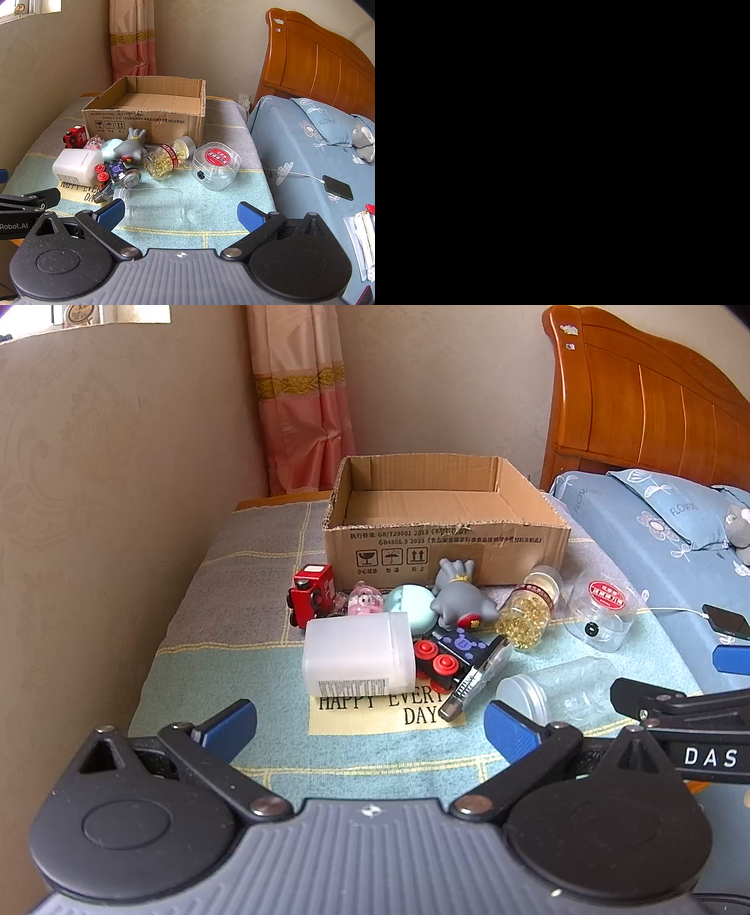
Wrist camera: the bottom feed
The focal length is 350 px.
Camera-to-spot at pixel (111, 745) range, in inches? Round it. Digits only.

3

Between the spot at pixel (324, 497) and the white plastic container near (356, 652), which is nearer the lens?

white plastic container near (356, 652)

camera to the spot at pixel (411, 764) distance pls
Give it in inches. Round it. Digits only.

9

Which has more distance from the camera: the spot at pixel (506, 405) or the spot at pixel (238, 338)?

spot at pixel (506, 405)

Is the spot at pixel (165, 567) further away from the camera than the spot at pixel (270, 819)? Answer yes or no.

Yes

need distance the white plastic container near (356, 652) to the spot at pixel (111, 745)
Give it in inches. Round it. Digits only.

8

